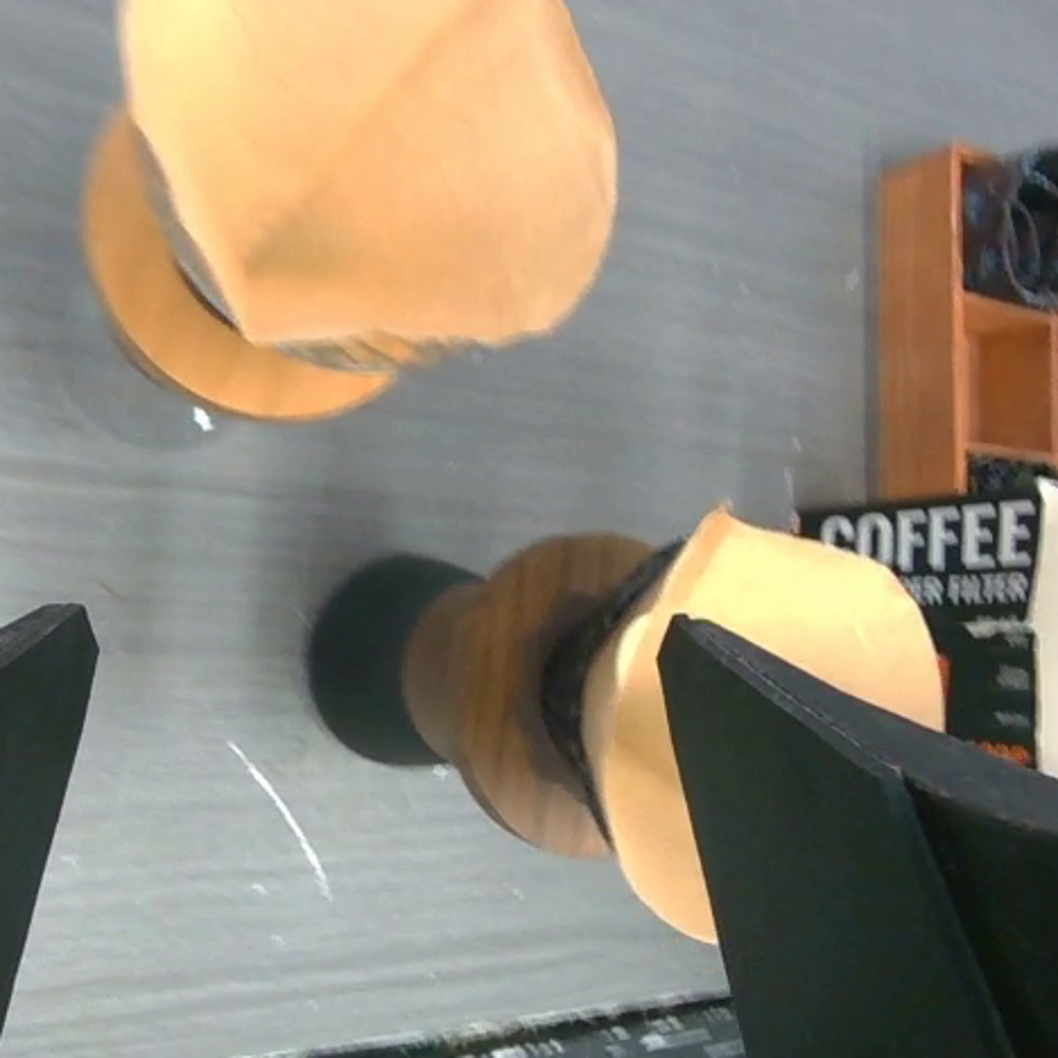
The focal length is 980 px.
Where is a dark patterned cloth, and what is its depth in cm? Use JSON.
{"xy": [1043, 209], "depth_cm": 56.3}
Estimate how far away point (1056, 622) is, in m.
0.414
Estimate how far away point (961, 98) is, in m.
0.628
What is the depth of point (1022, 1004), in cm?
6.6
